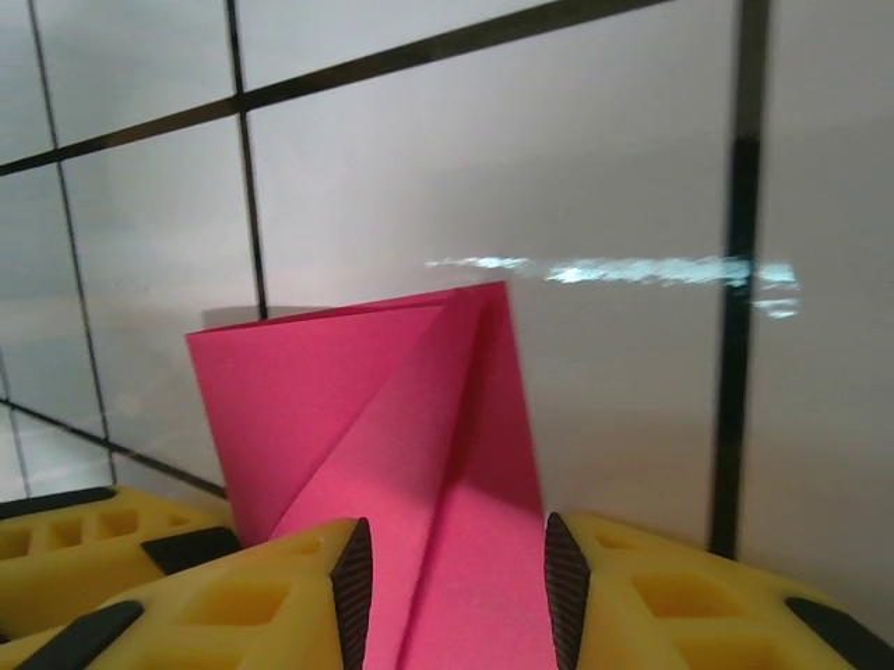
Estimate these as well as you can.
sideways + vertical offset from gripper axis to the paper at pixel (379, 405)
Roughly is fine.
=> Left: 16 mm; up: 11 mm
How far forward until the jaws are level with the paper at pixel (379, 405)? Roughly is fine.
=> 26 mm
